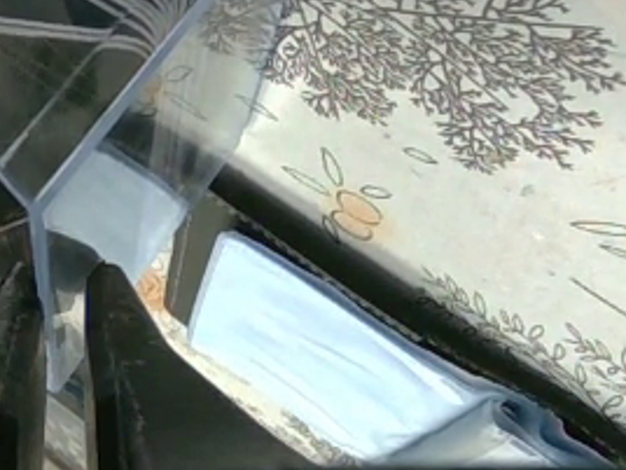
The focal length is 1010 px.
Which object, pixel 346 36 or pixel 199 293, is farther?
pixel 199 293

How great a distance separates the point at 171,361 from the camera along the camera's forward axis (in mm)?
104

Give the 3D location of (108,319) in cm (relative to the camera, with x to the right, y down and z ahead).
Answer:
(-2.4, 1.0, 11.6)

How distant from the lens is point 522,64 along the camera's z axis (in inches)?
5.65

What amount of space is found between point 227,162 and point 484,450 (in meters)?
0.08

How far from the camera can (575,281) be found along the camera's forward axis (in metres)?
0.18

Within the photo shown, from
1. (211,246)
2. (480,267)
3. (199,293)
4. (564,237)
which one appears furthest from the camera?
(199,293)

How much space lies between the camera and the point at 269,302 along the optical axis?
251 mm

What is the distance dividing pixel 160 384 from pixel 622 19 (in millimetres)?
70

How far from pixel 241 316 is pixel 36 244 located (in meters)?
0.15

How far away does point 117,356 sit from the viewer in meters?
0.10

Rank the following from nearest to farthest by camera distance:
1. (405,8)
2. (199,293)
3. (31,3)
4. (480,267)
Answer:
(31,3)
(405,8)
(480,267)
(199,293)

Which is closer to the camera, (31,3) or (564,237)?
(31,3)

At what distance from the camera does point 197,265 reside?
0.26 metres

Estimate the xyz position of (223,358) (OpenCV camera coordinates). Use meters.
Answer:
(-0.028, 0.037, 0.307)

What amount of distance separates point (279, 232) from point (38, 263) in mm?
107

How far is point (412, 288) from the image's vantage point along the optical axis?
21.6cm

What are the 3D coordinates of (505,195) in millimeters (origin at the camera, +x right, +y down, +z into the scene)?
(29, -7, 171)

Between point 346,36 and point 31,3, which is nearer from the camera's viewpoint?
point 31,3

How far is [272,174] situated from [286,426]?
154mm

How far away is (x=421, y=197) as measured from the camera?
186mm

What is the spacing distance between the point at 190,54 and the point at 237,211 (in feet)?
0.36

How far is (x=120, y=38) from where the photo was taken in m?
0.11
